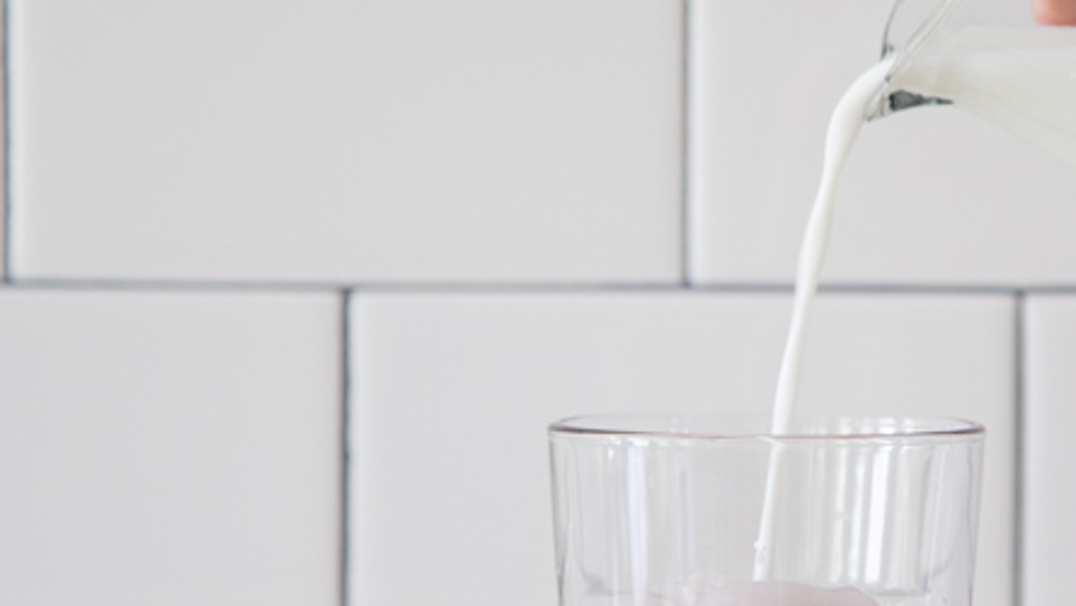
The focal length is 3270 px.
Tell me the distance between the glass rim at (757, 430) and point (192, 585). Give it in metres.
0.160 m
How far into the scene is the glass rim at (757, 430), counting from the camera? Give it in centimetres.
72.0 cm
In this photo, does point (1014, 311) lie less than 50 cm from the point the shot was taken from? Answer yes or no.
No
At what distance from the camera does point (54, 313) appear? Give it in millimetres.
788 mm
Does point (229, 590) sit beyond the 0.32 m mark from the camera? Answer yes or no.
Yes
